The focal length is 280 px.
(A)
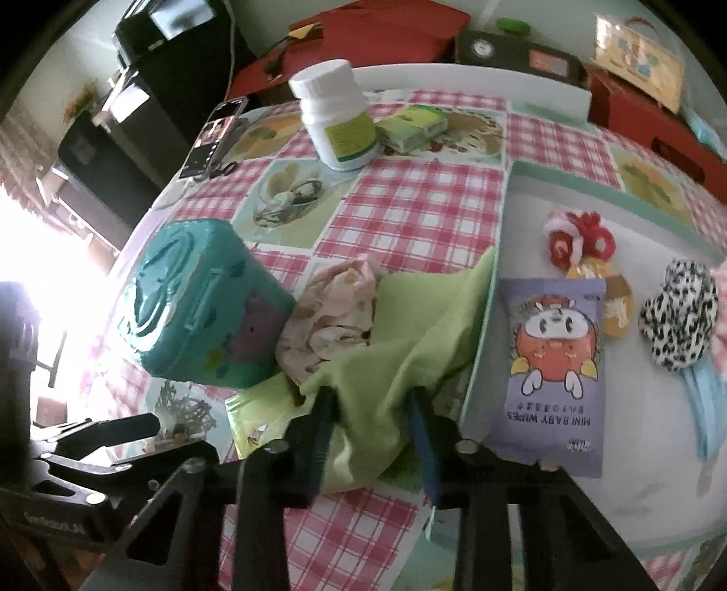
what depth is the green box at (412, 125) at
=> approximately 209 mm
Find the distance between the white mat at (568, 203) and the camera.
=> approximately 157 mm
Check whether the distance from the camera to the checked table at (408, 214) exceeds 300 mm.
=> no
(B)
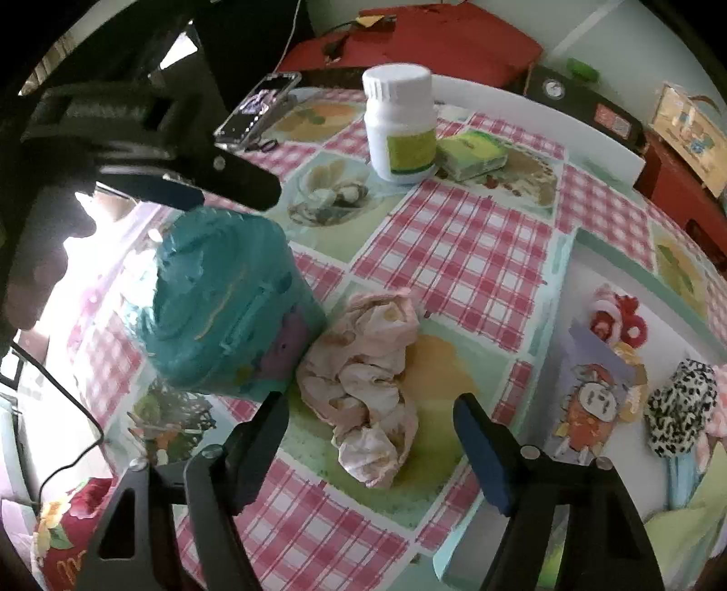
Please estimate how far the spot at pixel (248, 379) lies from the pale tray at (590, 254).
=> approximately 232 mm
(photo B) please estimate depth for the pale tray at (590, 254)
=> approximately 153 mm
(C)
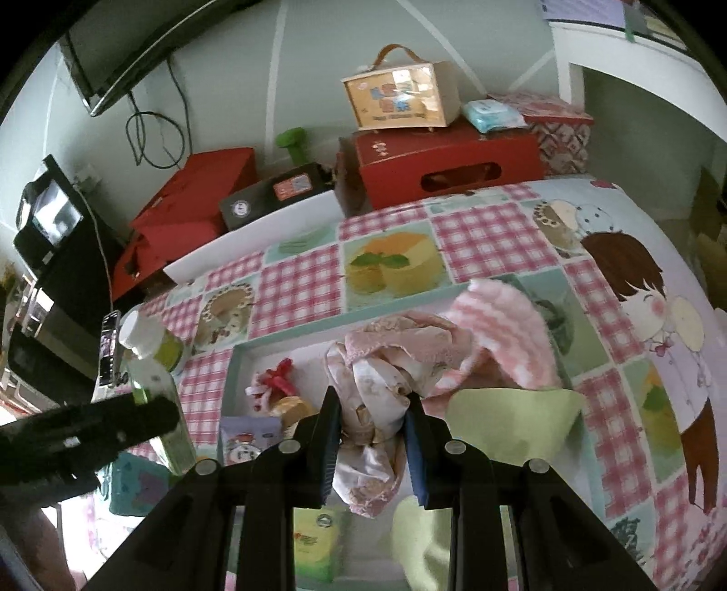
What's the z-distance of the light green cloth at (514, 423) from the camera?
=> approximately 156 mm
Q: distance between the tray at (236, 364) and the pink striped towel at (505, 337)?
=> approximately 253 mm
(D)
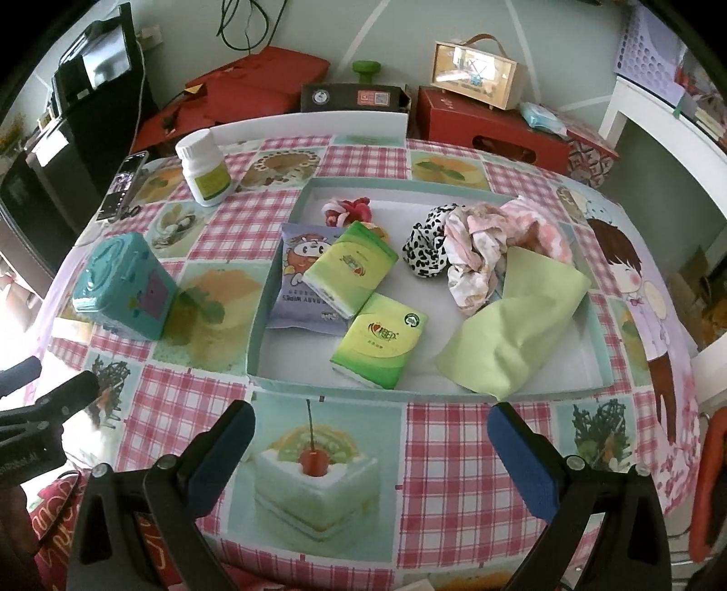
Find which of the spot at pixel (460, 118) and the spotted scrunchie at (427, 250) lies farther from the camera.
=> the spot at pixel (460, 118)
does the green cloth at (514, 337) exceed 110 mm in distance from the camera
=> yes
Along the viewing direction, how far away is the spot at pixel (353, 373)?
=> approximately 181 mm
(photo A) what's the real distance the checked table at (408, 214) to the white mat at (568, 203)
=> approximately 126 mm
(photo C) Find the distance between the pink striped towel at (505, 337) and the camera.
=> approximately 161 mm
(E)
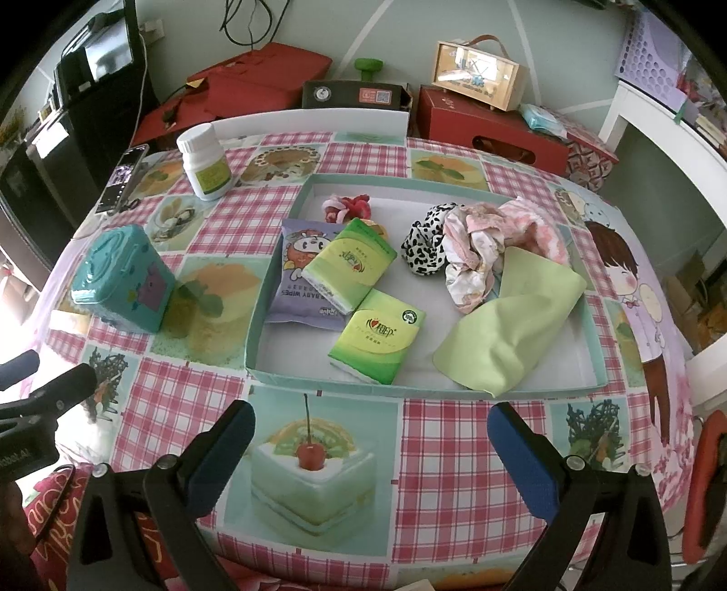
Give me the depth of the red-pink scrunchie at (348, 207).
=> approximately 261 mm
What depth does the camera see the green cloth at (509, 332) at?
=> approximately 186 mm
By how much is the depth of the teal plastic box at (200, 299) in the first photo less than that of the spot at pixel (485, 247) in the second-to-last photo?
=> 99 mm
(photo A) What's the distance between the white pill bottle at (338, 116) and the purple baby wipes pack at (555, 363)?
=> approximately 220 mm
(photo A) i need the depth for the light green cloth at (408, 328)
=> approximately 145 mm
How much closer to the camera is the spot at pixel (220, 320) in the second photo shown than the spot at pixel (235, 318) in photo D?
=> 138 mm
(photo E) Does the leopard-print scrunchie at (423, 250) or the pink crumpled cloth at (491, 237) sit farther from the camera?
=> the leopard-print scrunchie
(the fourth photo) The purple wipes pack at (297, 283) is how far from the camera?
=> approximately 208 mm
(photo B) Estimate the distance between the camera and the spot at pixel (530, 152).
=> approximately 227 mm
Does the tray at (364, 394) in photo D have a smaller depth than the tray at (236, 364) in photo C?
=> yes
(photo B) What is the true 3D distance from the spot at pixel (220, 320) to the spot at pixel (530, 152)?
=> approximately 325 mm
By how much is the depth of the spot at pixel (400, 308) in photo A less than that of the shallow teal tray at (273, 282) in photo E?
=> 64 mm
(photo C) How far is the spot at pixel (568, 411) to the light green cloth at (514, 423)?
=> approximately 38 mm
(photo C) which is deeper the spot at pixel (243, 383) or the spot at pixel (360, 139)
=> the spot at pixel (360, 139)
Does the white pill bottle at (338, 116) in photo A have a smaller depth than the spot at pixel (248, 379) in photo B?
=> no
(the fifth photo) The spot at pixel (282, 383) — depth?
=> approximately 191 mm
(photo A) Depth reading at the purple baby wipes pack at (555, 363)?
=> approximately 103 mm
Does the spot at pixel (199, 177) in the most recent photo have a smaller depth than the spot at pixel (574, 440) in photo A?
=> no
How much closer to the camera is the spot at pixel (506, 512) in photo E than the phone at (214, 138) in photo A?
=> 158 mm
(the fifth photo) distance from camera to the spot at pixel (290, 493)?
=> approximately 157 mm
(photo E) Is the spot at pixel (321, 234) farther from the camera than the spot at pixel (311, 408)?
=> yes
